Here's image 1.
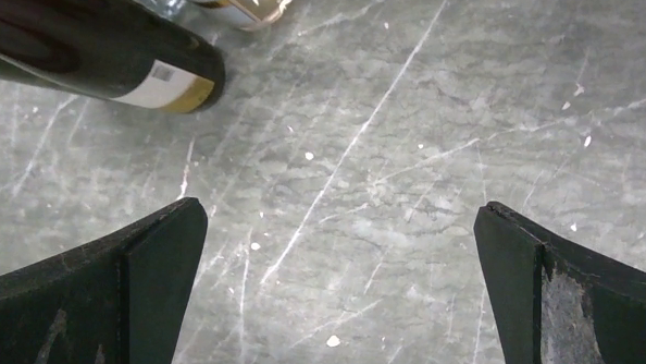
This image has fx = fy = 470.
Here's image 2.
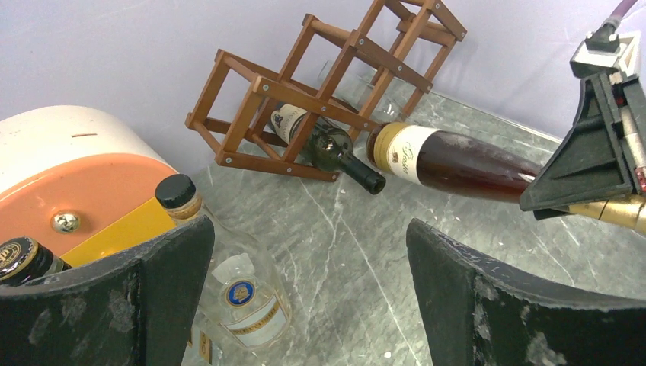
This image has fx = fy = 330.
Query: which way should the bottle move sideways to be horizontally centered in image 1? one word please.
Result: right
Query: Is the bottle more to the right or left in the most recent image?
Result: right
